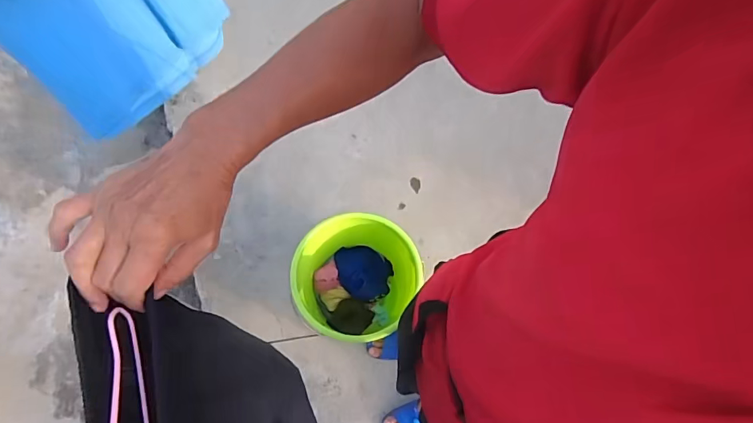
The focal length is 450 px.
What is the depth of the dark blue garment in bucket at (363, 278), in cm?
151.1
